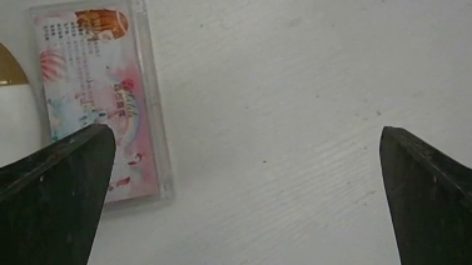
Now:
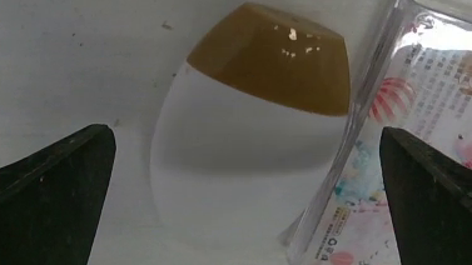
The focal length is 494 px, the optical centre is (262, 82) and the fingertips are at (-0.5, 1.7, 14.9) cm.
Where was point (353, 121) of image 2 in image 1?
[40, 89]
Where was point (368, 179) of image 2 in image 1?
[70, 121]
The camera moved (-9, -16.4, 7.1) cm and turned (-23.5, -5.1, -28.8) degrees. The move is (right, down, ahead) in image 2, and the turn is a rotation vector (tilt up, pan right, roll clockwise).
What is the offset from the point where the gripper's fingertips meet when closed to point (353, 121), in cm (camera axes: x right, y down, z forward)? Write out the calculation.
Match in image 1: (40, 89)
Lens distortion: small
Without the rotation = (40, 89) rotated by (23.5, 5.1, 28.8) degrees = (145, -224)
Parallax in y = -224 - 121 = -345 px
Pixels from centre = -224 - 82 = -306 px
Depth = (focal length * move down - pixels from centre * move ahead) / parallax = (494 * (-16.4) - (-306) * 7.1) / (-345) = (-8101.6 - (-2172.6)) / (-345) = -5929 / (-345) = 17.2 cm
Right of the camera = (x - centre x) * depth / focal length = (353 - 262) * 17.2 / 494 = 3.2 cm
Down from the camera = (y - centre y) * depth / focal length = (121 - 82) * 17.2 / 494 = 1.4 cm
Offset = (right, down, depth) - fingertips = (3.2, 1.4, 17.2) - (-0.5, 1.7, 14.9) = (3.7, -0.3, 2.3) cm
Between the fingers? no
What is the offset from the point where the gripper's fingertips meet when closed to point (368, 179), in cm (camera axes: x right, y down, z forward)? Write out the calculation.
Match in image 1: (70, 121)
Lens distortion: small
Without the rotation = (70, 121) rotated by (23.5, 5.1, 28.8) degrees = (161, -173)
Parallax in y = -173 - 179 = -352 px
Pixels from centre = -173 - 82 = -255 px
Depth = (focal length * move down - pixels from centre * move ahead) / parallax = (494 * (-16.4) - (-255) * 7.1) / (-352) = (-8101.6 - (-1810.5)) / (-352) = -6291.1 / (-352) = 17.9 cm
Right of the camera = (x - centre x) * depth / focal length = (368 - 262) * 17.9 / 494 = 3.8 cm
Down from the camera = (y - centre y) * depth / focal length = (179 - 82) * 17.9 / 494 = 3.5 cm
Offset = (right, down, depth) - fingertips = (3.8, 3.5, 17.9) - (-0.5, 1.7, 14.9) = (4.3, 1.8, 3.0) cm
Between the fingers? no
